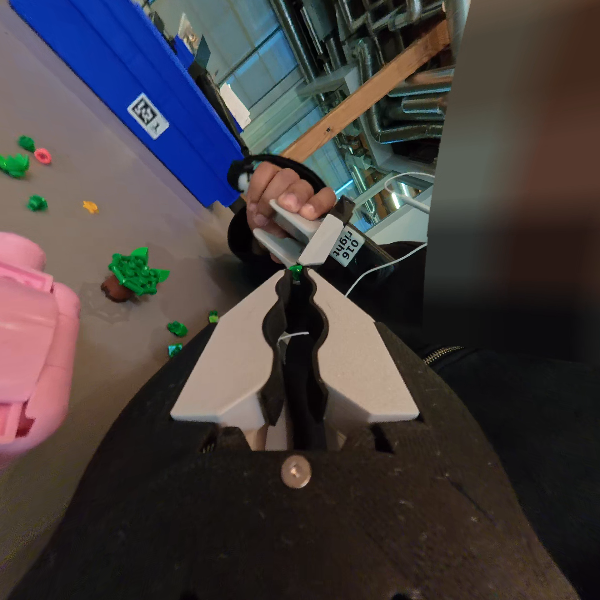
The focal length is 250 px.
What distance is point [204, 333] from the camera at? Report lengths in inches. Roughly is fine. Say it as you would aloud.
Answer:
four inches
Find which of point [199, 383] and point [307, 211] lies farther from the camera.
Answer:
point [307, 211]
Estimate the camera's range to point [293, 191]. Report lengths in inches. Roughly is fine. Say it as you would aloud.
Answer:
eight inches
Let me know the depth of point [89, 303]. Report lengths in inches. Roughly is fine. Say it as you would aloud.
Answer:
five inches
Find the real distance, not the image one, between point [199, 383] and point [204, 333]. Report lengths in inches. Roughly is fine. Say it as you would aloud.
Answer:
one inch
